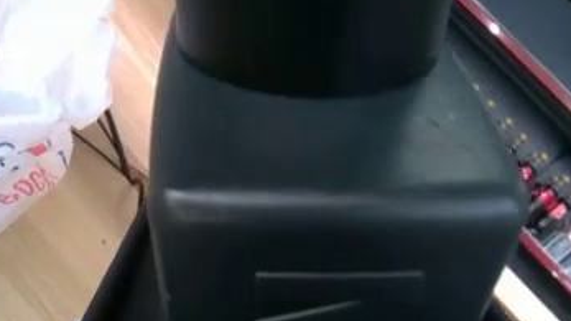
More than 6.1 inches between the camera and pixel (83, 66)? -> yes
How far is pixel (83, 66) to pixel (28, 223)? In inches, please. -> approximately 3.8 inches
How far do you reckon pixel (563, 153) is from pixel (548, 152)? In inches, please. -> approximately 1.7 inches
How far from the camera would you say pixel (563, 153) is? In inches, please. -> approximately 69.3 inches
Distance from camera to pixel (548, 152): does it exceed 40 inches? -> yes
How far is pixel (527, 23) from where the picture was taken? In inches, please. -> approximately 72.6 inches
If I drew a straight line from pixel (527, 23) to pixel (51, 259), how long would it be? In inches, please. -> approximately 73.5 inches
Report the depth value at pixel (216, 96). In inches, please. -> approximately 2.3 inches
